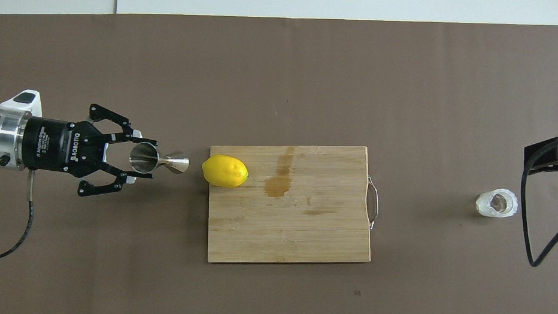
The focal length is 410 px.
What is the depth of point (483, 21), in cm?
93.5
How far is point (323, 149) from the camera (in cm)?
87.7
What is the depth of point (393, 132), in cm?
89.7
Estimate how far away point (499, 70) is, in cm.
92.4
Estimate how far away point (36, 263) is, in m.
0.849
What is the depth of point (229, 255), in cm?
84.0
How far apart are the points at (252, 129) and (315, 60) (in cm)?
21.4
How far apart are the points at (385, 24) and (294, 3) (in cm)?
21.3
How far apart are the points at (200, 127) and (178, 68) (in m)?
0.147
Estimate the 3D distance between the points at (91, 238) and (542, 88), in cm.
103.4
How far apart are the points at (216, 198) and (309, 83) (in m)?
0.323
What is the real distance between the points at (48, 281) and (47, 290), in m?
0.018
